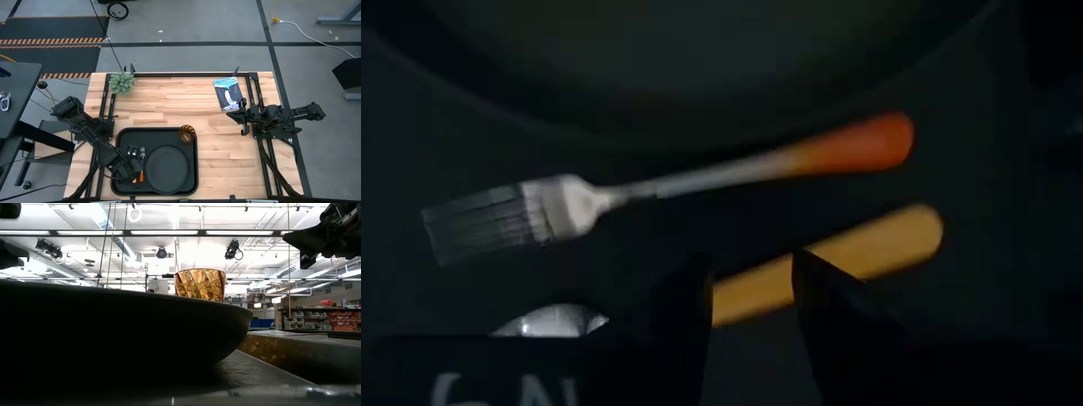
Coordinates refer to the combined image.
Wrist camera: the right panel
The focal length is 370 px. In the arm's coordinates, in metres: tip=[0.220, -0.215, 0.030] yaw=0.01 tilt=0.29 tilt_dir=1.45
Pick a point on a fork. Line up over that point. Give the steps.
Fork: at (643, 188)
Where the gripper would land: (744, 243)
Gap right in the picture ≈ -0.043 m
Gap up in the picture ≈ 0.023 m
Picture right, in the arm's axes = (cos(yaw), sin(yaw)) = (cos(0.01), sin(0.01)) = (1.000, 0.010)
Picture up, in the arm's axes = (-sin(yaw), cos(yaw)) = (-0.010, 1.000)
Move = gap right * picture right + gap up * picture up = -0.043 * (1.000, 0.010) + 0.023 * (-0.010, 1.000) = (-0.043, 0.023) m
Target = tip + move = (0.220, -0.215) + (-0.043, 0.023) = (0.177, -0.192) m
Distance to move = sqrt((-0.043)^2 + 0.023^2) = 0.049 m
Lined up to begin with (within 0.02 m)? 0.049 >= 0.02, so no
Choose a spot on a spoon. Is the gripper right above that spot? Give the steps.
Spoon: at (870, 251)
Where the gripper would land: (744, 243)
Gap right in the picture ≈ 0.055 m
Gap up in the picture ≈ -0.005 m
Picture right, in the arm's axes = (cos(yaw), sin(yaw)) = (cos(0.01), sin(0.01)) = (1.000, 0.010)
Picture up, in the arm's axes = (-sin(yaw), cos(yaw)) = (-0.010, 1.000)
Move = gap right * picture right + gap up * picture up = 0.055 * (1.000, 0.010) + (-0.005) * (-0.010, 1.000) = (0.055, -0.004) m
Target = tip + move = (0.220, -0.215) + (0.055, -0.004) = (0.275, -0.219) m
Distance to move = sqrt(0.055^2 + (-0.004)^2) = 0.055 m
Lined up (within 0.02 m)? 0.055 >= 0.02, so no
